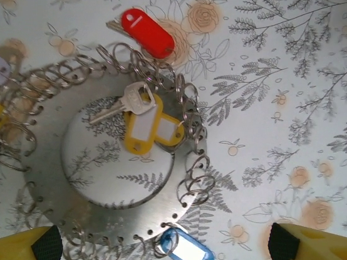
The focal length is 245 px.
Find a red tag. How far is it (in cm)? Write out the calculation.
Position in the image: (146, 33)
Edges: (124, 11), (170, 54)
Size in pixels = sqrt((170 - 124)**2 + (54 - 11)**2) = 63 px
Real size ~ 5.0 cm
Distance = focal length * real size / size in pixels = 245 * 5.0 / 63 = 19.4 cm
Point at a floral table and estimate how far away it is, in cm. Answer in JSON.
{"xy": [283, 71], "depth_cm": 21.4}
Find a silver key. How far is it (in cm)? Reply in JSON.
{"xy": [123, 104], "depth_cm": 18.7}
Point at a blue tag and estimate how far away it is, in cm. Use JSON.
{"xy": [189, 254], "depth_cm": 19.2}
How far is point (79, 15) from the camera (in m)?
0.19
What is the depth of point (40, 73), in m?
0.18
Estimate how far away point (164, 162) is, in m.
0.20
